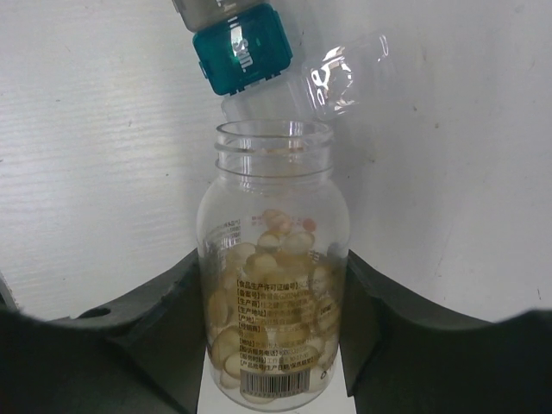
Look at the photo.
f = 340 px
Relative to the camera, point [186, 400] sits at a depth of ten centimetres.
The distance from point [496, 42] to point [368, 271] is fifteen centimetres.
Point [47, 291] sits twenty-one centimetres from the camera.
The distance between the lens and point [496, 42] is seventeen centimetres.
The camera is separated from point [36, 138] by eighteen centimetres.
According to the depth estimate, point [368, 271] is eleven centimetres from the camera.
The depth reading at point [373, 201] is twenty centimetres.
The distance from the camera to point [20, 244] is twenty centimetres.
